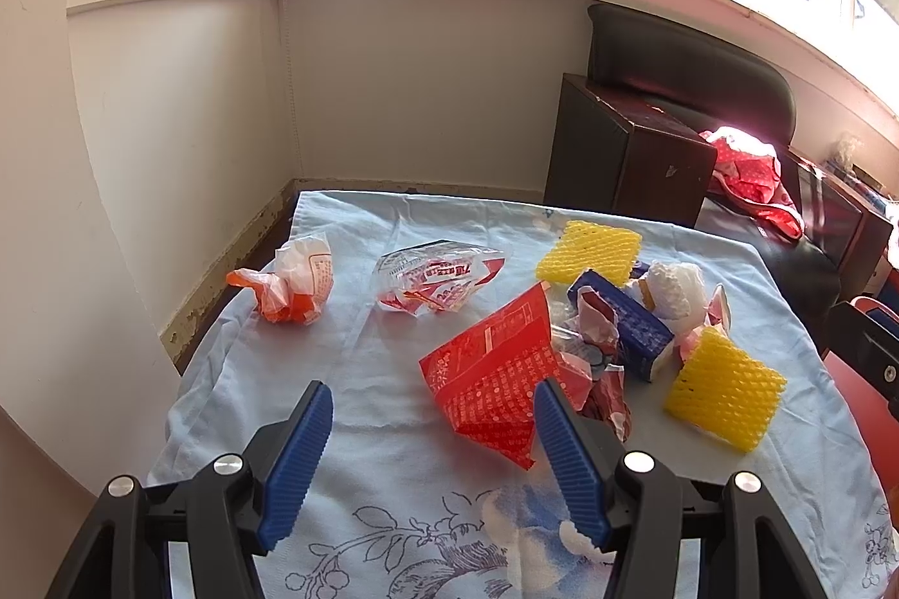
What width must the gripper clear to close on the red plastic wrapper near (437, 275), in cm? 4.9 centimetres.
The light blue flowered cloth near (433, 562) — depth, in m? 0.144 metres.
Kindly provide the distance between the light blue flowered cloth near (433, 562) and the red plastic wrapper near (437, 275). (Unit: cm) 18.3 centimetres.
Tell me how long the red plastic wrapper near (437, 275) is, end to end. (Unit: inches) 3.4 inches.
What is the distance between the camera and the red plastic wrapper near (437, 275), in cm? 27.4 centimetres.
